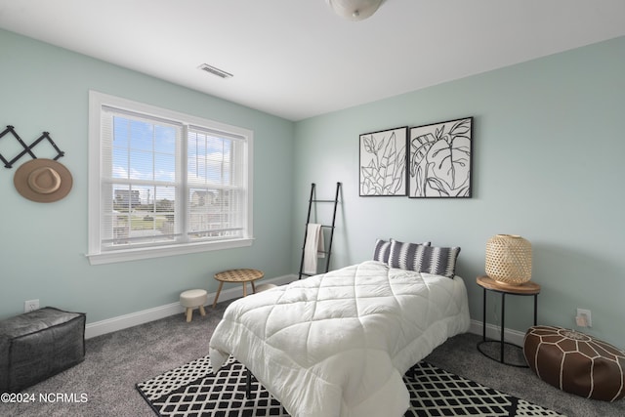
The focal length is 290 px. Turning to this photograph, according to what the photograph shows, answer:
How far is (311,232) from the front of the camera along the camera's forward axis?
13.4ft

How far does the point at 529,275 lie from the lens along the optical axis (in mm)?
2326

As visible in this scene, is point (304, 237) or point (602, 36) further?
point (304, 237)

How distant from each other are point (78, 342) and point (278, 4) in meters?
2.88

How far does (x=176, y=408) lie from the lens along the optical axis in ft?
5.68

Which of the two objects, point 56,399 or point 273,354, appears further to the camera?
point 56,399

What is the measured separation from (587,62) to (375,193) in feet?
7.07

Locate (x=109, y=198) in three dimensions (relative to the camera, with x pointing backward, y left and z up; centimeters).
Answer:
(-278, 197, 9)

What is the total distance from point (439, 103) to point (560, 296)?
83.2 inches

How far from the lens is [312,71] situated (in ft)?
9.30

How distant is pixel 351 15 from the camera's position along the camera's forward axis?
1868 mm

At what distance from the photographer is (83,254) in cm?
260

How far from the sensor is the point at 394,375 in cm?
143

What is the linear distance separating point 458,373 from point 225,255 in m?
2.79

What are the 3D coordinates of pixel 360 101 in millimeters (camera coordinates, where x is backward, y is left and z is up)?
(-3641, -615, 1367)

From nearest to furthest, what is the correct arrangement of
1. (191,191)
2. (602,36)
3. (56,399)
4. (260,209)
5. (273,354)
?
(273,354) < (56,399) < (602,36) < (191,191) < (260,209)

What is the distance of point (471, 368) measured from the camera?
221cm

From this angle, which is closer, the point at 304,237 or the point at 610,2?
the point at 610,2

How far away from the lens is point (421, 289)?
7.17 feet

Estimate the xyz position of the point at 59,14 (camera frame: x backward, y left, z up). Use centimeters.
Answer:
(-203, 180, 138)

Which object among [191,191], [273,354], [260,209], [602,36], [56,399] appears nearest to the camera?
[273,354]

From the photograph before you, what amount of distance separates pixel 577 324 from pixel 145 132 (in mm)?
4337

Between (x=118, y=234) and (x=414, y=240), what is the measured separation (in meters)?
3.11
